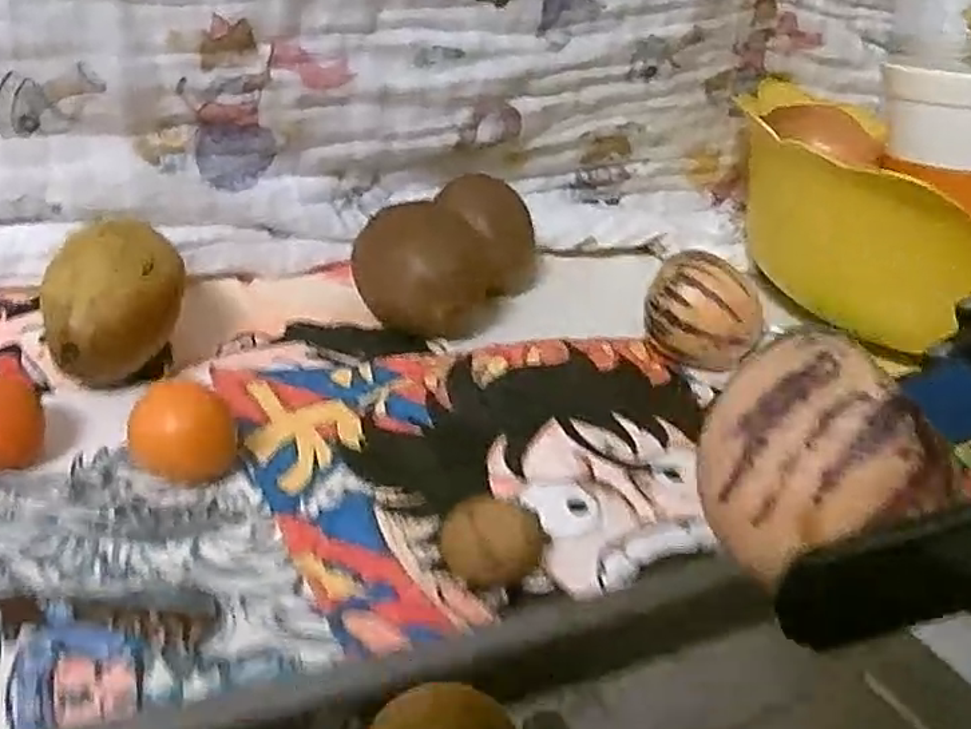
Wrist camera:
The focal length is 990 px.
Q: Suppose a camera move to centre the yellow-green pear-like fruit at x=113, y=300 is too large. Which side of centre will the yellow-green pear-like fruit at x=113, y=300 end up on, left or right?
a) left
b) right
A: b)
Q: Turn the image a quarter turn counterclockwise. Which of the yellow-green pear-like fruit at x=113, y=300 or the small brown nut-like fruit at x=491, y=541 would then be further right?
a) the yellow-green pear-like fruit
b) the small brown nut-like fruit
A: b)
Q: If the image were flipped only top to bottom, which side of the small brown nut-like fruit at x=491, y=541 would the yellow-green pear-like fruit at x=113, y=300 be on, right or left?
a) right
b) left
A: b)
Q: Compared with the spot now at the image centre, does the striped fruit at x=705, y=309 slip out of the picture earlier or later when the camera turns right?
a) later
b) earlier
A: a)
